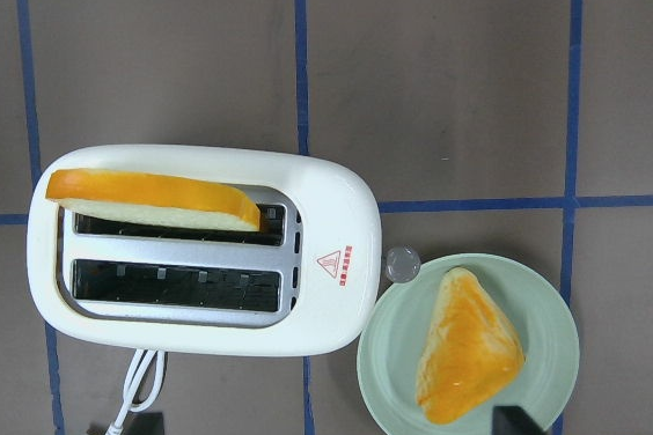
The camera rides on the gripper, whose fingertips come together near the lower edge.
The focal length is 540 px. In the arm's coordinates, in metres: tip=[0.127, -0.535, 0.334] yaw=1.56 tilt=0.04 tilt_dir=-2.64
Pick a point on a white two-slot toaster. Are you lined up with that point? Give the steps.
White two-slot toaster: pixel (288, 289)
Going straight down, the gripper lands at: (310, 297)
Error right in the picture: about -0.014 m
Error up in the picture: about 0.004 m
Picture right, in the arm's axes = (cos(yaw), sin(yaw)) = (cos(1.56), sin(1.56)) = (0.011, 1.000)
Picture up, in the arm's axes = (-sin(yaw), cos(yaw)) = (-1.000, 0.011)
Move = error right * picture right + error up * picture up = -0.014 * (0.011, 1.000) + 0.004 * (-1.000, 0.011) = (-0.004, -0.014) m
Target = tip + move = (0.127, -0.535) + (-0.004, -0.014) = (0.123, -0.549) m
Length of the move = sqrt((-0.004)^2 + (-0.014)^2) = 0.015 m
Lined up (within 0.02 m)? 0.015 < 0.02, so yes
